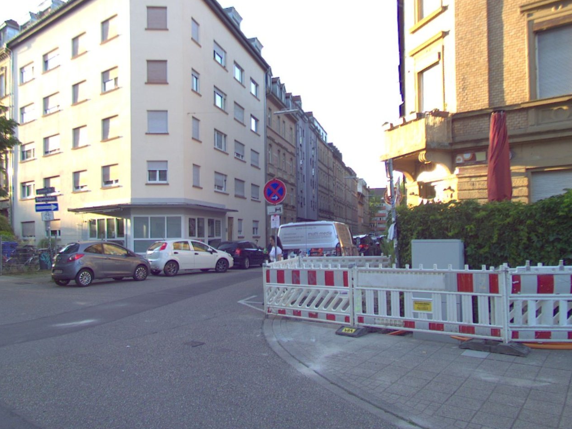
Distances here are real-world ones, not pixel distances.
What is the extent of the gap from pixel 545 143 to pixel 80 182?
2470 centimetres

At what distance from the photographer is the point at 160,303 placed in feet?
34.5

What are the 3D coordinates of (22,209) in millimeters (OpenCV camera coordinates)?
(-19794, -375, 32154)

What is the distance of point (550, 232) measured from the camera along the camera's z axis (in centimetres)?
715

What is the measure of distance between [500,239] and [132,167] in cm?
2096

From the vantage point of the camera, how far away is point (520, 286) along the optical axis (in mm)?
6224

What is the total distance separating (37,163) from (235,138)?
14.3m

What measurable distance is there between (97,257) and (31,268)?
7.80 metres

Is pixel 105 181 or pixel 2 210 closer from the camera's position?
pixel 105 181

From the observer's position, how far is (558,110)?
1335 centimetres

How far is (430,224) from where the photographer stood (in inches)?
316

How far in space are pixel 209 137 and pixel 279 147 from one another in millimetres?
17133

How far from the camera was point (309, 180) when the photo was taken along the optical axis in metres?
59.4

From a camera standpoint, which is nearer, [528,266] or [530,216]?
[528,266]

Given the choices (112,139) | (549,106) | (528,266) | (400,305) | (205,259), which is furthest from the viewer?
(112,139)

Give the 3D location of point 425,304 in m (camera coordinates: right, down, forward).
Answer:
(2.00, 1.26, 6.77)

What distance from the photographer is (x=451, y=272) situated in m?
6.58

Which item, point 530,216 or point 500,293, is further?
point 530,216

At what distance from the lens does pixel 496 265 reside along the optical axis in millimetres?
7459

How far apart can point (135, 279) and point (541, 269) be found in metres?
13.2

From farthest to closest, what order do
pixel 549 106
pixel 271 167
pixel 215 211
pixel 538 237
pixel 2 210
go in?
pixel 271 167 > pixel 2 210 > pixel 215 211 > pixel 549 106 > pixel 538 237

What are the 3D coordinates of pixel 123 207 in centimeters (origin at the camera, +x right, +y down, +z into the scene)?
(-867, -38, 2341)

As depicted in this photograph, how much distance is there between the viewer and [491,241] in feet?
24.7
